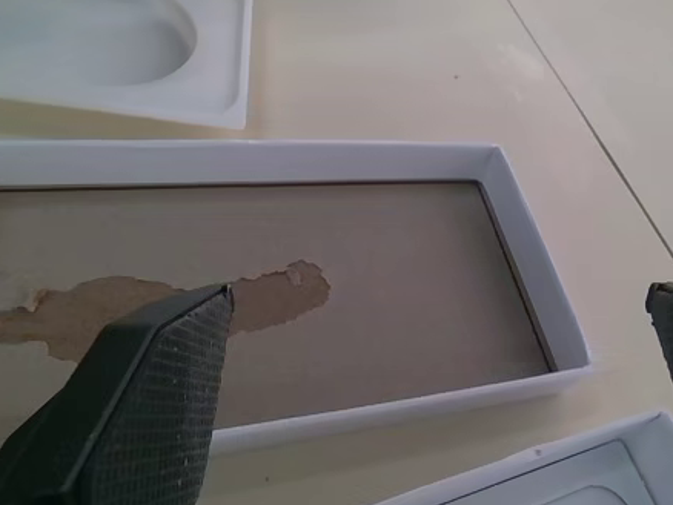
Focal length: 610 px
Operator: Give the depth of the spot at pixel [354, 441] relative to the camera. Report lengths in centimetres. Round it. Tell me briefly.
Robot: Looks like 18 cm.
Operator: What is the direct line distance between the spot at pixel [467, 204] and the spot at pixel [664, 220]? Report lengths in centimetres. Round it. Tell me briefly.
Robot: Straight line: 10 cm.
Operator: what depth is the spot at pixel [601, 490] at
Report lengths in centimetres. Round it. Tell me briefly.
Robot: The camera is 18 cm from the spot at pixel [601, 490].
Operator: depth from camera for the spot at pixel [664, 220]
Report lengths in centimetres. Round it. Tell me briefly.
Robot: 26 cm.
